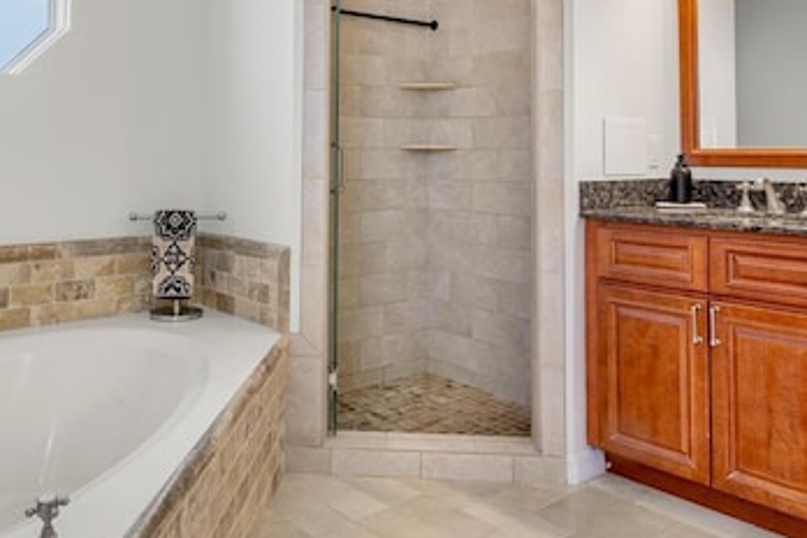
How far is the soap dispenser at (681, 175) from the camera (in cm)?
269.7
